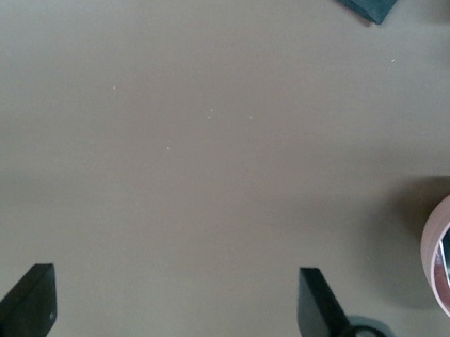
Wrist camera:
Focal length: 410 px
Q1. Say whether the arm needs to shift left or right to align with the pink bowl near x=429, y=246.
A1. right

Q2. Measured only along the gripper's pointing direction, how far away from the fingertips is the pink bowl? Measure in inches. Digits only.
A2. 12.6

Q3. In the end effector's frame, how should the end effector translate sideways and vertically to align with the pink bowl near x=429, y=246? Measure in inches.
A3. 11.2 to the right, then 4.9 down

